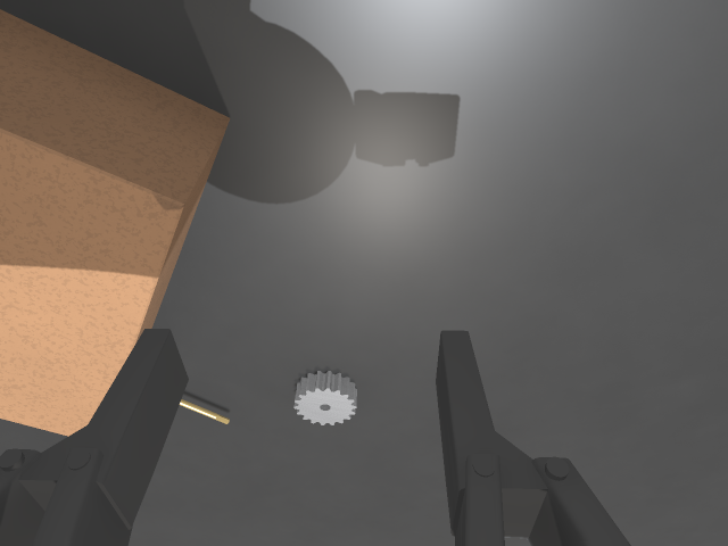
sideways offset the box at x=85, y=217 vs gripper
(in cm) left by 8.2 centimetres
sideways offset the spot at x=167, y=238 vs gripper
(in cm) left by 5.5 centimetres
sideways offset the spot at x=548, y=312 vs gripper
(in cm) right by 12.3 centimetres
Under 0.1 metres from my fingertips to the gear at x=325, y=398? no
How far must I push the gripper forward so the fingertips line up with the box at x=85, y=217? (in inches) 1.9 inches
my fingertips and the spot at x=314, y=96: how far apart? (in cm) 12.6 centimetres
